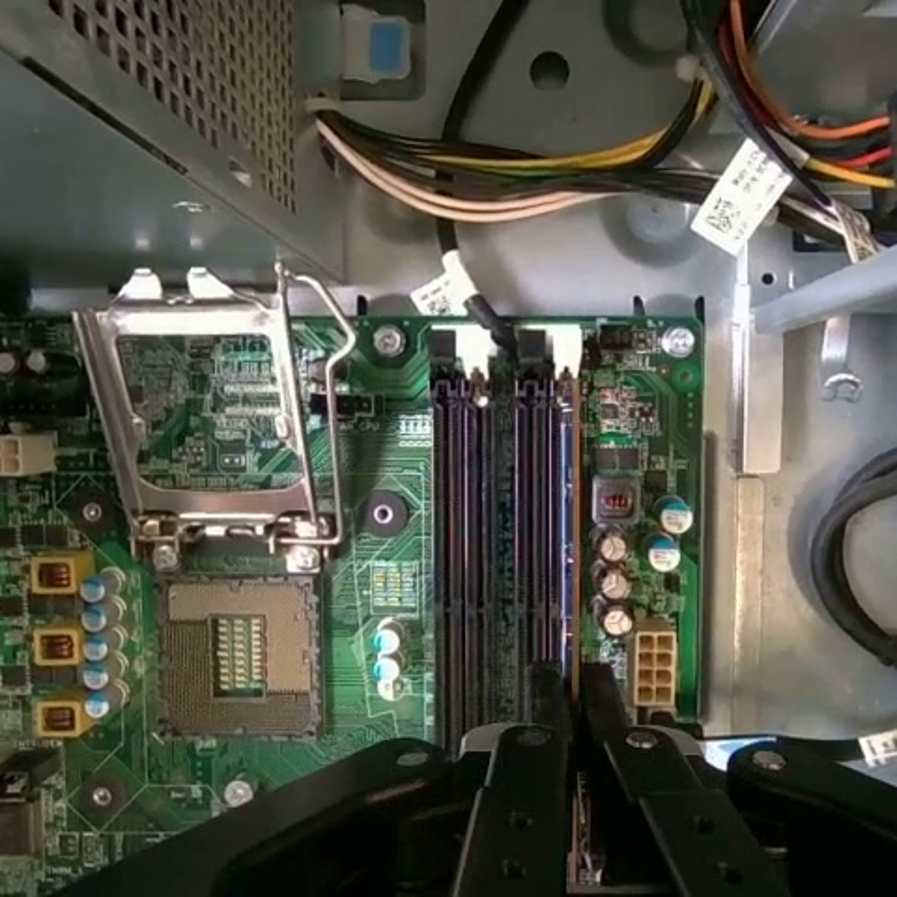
When pixel columns are numbered from the right, which object has the smaller column index, the CPU socket or the ram?
(A) the ram
(B) the CPU socket
Answer:
A
Which of the ram or the CPU socket would come nearer the other if slid rightward in the camera's view?
(A) the ram
(B) the CPU socket
Answer:
B
